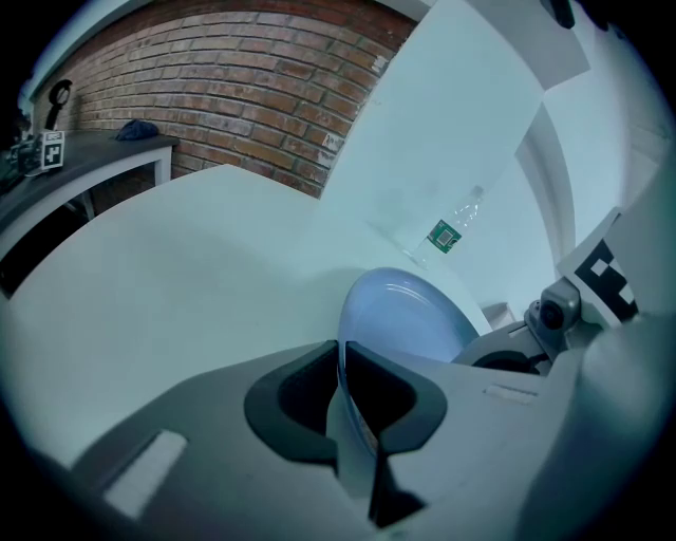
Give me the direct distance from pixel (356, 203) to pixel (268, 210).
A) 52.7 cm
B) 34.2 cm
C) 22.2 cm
C)
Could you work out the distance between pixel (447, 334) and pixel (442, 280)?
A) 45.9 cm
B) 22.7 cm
B)
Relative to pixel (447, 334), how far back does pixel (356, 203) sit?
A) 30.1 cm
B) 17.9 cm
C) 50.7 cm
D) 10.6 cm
B)
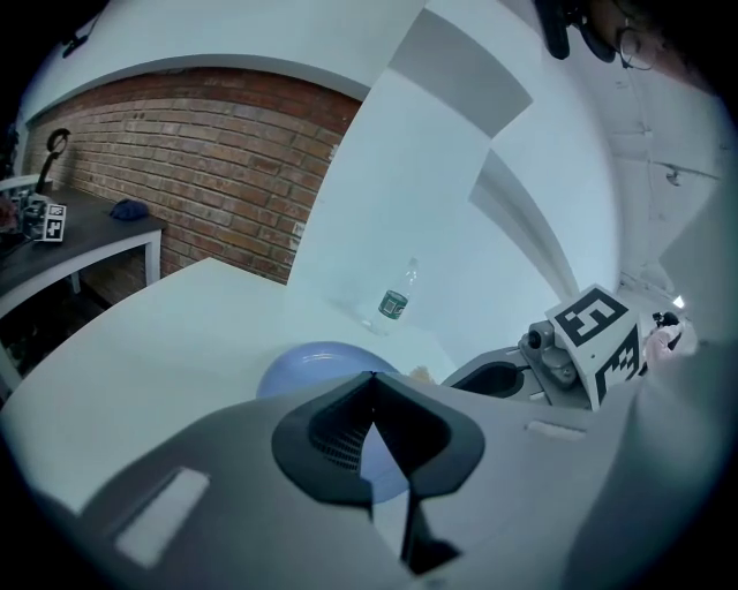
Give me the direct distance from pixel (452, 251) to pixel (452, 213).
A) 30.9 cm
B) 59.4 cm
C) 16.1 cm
A)
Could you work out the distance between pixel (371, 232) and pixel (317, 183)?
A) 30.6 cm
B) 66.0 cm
A)
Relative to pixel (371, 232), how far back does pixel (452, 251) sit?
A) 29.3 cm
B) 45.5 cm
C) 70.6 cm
A)
